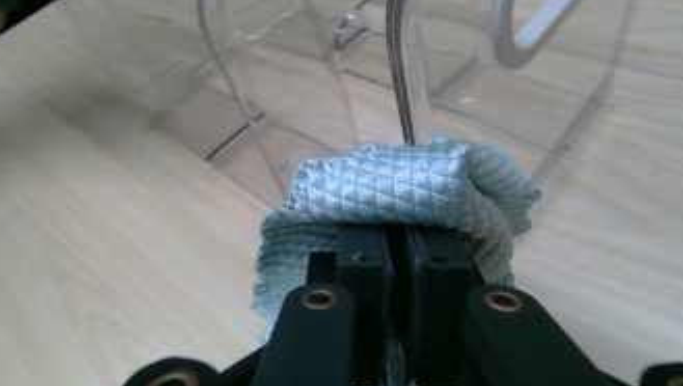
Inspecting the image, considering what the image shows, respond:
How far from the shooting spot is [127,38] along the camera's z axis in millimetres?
393

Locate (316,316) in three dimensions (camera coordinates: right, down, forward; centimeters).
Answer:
(-0.4, 1.8, 6.6)

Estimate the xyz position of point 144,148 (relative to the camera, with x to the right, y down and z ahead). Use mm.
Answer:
(-127, -29, 289)

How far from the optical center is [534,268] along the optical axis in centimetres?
18.1

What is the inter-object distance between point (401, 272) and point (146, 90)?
306mm

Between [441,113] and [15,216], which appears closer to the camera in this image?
[441,113]

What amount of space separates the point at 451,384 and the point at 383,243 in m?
0.03

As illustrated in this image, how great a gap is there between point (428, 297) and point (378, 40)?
260mm

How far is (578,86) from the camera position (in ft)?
0.77

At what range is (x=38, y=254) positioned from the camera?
25.2 cm

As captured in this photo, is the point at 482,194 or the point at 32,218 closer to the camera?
the point at 482,194

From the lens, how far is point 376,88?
273 mm

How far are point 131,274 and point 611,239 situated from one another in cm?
22.1

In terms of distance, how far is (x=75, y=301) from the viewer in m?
0.22

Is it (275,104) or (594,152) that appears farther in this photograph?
(275,104)

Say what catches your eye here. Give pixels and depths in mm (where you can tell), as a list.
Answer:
- clear wall (337, 69)
- cloth (410, 187): 85 mm

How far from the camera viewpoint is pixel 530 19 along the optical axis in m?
0.28

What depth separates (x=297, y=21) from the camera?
1.123 ft
